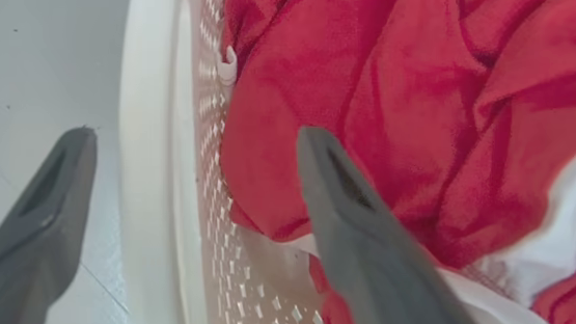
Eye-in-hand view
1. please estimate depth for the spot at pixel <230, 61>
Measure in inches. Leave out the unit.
8.1
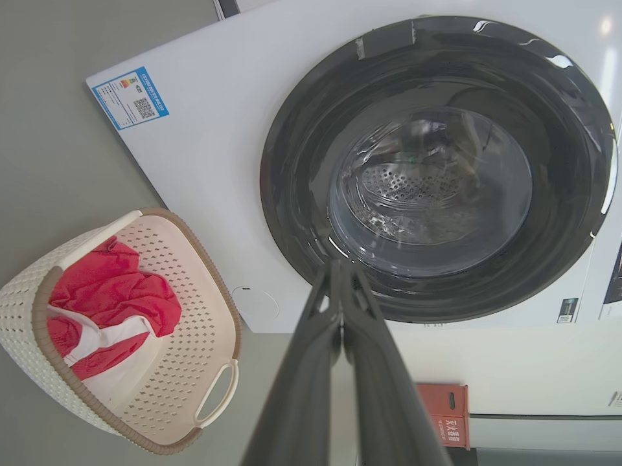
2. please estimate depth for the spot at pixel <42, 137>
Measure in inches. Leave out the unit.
17.7
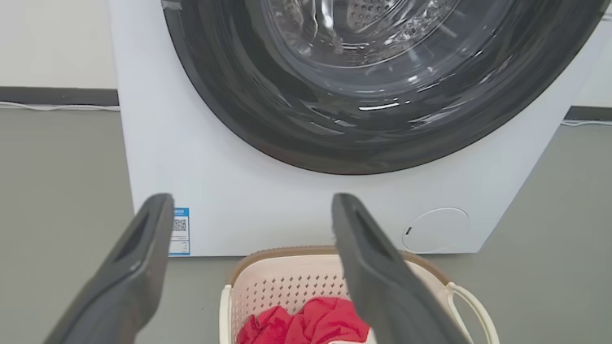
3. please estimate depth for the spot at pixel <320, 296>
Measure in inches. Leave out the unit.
23.2
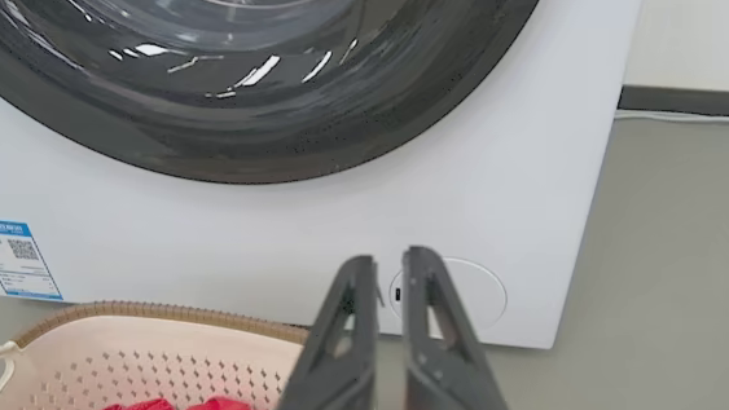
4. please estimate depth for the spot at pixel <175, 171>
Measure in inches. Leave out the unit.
20.7
